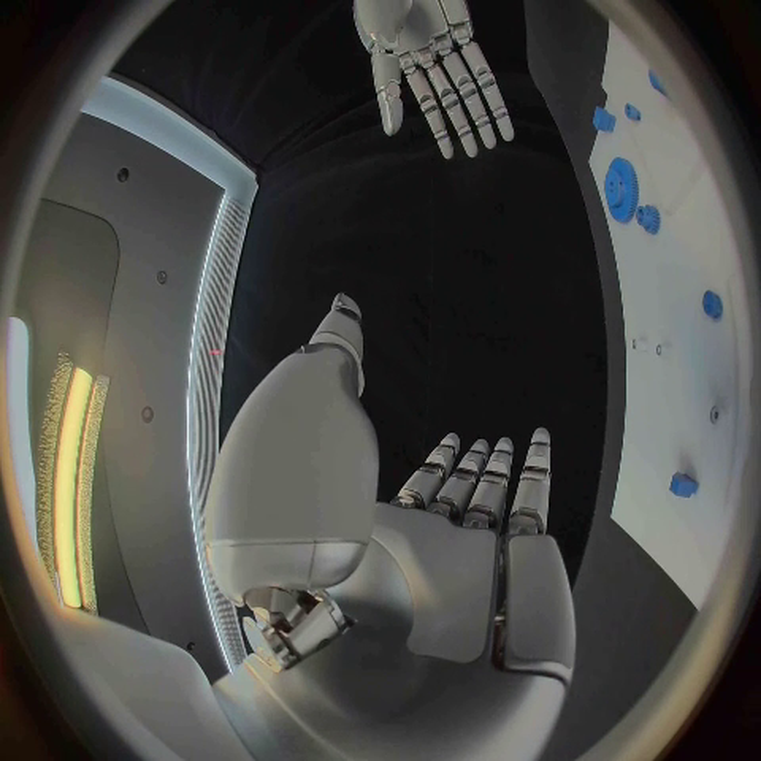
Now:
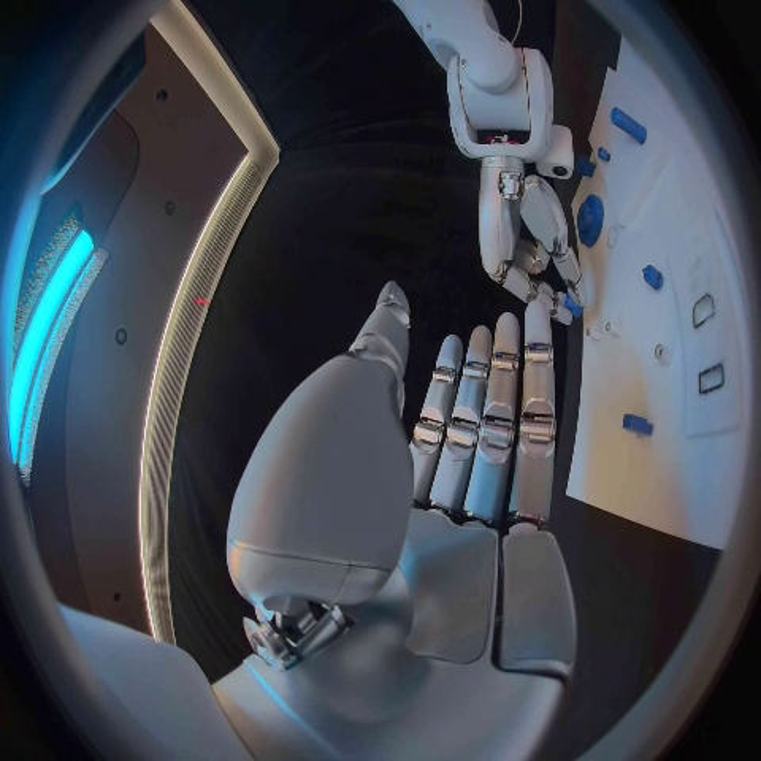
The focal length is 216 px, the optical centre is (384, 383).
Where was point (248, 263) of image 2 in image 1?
[251, 302]
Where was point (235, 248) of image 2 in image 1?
[235, 289]
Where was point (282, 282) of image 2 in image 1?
[289, 314]
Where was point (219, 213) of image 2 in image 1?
[211, 261]
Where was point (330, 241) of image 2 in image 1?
[327, 257]
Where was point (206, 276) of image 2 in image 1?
[214, 327]
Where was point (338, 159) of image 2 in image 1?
[316, 164]
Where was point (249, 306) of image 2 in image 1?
[262, 346]
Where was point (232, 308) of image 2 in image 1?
[246, 351]
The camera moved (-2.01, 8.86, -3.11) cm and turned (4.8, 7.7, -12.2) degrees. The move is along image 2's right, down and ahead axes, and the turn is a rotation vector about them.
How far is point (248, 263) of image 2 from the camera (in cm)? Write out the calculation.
Same point in image 1: (251, 302)
Lens distortion: too large to triangulate
Depth ≈ 88.4 cm
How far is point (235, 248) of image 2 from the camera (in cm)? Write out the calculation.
Same point in image 1: (235, 289)
Lens distortion: too large to triangulate
Depth ≈ 94.7 cm
